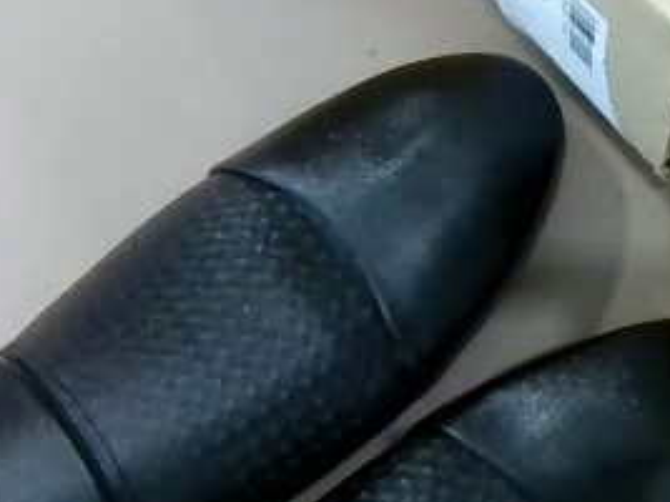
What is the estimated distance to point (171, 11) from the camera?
29.1 centimetres

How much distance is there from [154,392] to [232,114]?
11.0 centimetres

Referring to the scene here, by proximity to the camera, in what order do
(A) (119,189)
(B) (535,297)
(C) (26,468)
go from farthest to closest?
1. (A) (119,189)
2. (B) (535,297)
3. (C) (26,468)

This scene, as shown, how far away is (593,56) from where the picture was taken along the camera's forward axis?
17.9 cm

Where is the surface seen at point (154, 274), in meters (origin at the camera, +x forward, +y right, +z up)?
(0.213, -0.043, -0.005)

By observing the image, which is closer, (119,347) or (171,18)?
(119,347)

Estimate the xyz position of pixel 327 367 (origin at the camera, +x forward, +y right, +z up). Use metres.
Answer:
(0.209, -0.002, -0.027)

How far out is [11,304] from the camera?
299 millimetres

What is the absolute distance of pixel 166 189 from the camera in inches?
11.17

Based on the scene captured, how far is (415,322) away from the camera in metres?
0.216

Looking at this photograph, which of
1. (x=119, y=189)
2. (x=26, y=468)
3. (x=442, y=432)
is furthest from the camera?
(x=119, y=189)

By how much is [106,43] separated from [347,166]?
4.75 inches

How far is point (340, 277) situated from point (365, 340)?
16 mm

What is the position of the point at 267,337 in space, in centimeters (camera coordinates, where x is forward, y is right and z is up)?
(20.6, -1.5, -2.0)

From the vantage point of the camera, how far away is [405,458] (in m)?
0.215

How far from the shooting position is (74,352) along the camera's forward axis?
0.204 metres

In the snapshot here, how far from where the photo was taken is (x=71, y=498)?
0.609 feet

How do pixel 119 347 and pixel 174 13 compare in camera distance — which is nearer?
pixel 119 347

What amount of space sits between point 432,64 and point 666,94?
3.65 inches

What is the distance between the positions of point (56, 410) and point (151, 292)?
0.117ft

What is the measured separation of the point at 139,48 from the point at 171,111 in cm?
2.7

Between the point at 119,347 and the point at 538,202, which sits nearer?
the point at 119,347

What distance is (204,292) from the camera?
0.686 ft
